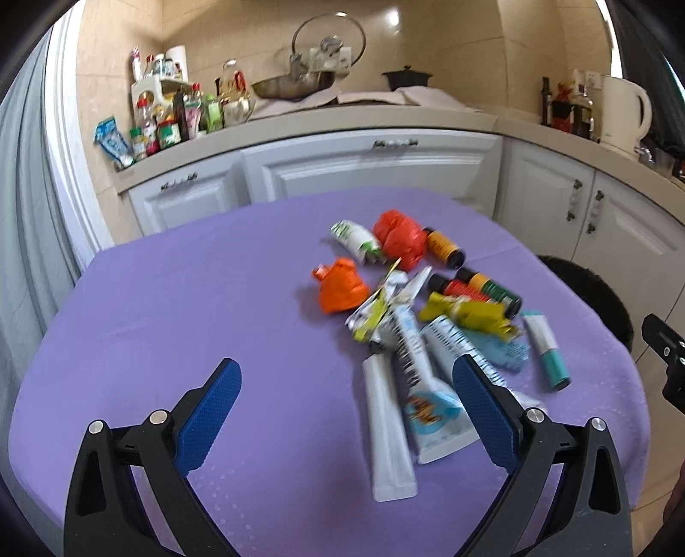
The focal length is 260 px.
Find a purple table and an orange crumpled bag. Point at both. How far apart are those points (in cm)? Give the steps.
Purple table: at (171, 309), depth ≈ 24.7 cm
Orange crumpled bag: at (341, 288), depth ≈ 20.3 cm
Offset in the image plane ≈ 19.2 cm
Depth offset = 24.7 - 20.3 = 4.4 cm
Distance = √(offset in the image plane² + depth offset²) = √(19.2² + 4.4²) = 19.7 cm
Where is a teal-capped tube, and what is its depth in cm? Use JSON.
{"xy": [548, 349], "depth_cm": 15.2}
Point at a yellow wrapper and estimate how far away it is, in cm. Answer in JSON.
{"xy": [467, 315], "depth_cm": 17.6}
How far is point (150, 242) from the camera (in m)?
0.400
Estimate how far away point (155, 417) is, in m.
0.060
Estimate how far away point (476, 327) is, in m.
0.171
